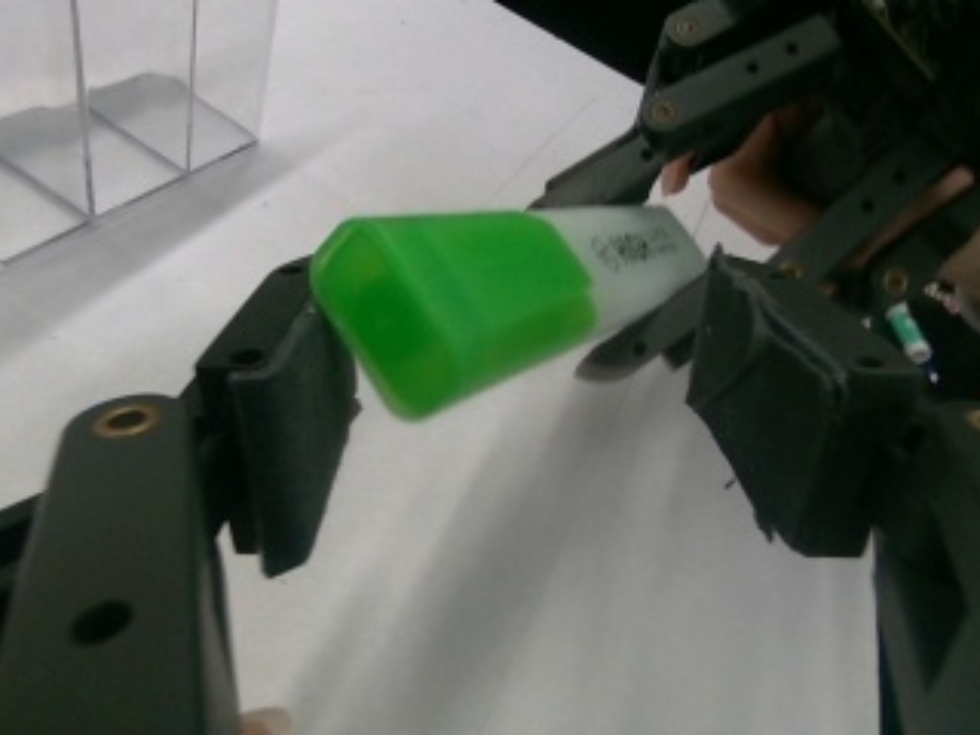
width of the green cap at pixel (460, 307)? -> 0.025 meters
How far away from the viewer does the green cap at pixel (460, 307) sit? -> 0.087 meters
